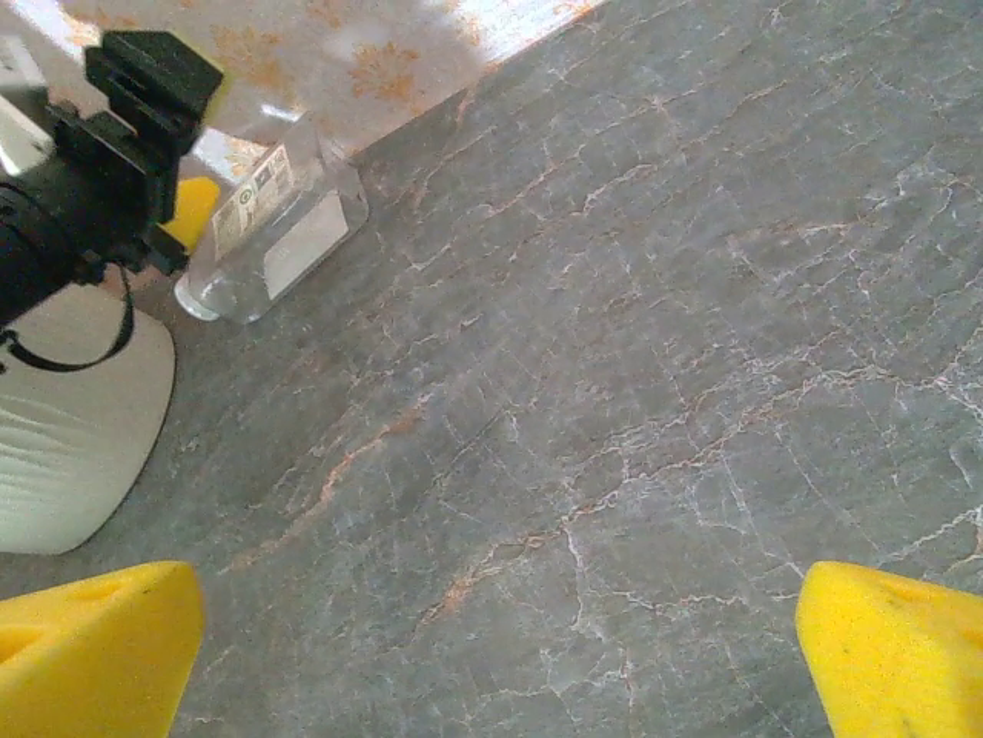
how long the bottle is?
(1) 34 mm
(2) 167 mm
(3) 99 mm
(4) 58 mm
(2) 167 mm
